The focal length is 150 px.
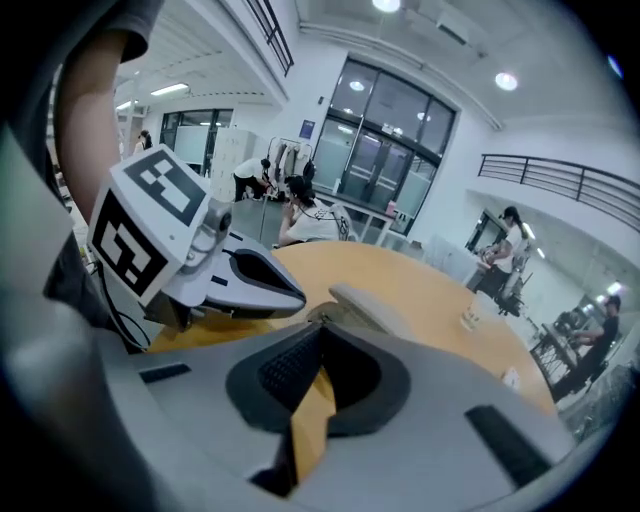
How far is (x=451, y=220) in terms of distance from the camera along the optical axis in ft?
11.456

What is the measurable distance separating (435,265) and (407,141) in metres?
3.346

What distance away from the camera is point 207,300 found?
3.53 inches

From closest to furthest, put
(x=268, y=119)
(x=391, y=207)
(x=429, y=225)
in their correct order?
1. (x=391, y=207)
2. (x=268, y=119)
3. (x=429, y=225)

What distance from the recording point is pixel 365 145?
332.8 centimetres

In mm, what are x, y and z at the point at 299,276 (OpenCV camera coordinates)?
(-44, 54, 298)

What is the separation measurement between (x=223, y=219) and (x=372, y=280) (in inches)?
13.28

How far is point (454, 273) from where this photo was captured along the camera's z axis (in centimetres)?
156.8

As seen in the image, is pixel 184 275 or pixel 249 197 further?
pixel 249 197

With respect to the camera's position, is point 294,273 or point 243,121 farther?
point 243,121

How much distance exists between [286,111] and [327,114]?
101.9 cm

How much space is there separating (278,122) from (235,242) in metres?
4.401

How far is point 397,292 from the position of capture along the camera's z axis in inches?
13.48

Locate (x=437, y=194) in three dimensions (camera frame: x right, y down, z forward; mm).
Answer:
(3084, -1468, 3298)

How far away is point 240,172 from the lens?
2.808 metres

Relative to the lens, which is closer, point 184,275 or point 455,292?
point 184,275

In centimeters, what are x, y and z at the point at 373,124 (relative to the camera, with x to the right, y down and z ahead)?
(131.7, -317.4, 305.8)

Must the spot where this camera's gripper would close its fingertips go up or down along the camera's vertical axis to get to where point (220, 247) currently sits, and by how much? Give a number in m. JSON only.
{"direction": "up", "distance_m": 0.055}

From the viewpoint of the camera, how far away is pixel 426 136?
2987mm

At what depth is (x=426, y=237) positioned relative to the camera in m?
3.857

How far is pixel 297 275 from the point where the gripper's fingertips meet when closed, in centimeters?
19.7

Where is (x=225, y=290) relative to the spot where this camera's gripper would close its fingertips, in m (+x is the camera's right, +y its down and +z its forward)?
(-0.066, -0.022, -0.005)

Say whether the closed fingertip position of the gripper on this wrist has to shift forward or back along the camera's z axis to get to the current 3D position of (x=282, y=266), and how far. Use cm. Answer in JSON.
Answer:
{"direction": "forward", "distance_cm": 6.9}

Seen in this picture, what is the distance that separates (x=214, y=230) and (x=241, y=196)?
3734 mm

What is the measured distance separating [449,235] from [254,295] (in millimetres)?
5276

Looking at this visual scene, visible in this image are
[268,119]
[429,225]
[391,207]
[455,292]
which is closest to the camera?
[455,292]

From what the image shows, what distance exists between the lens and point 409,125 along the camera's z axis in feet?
9.629
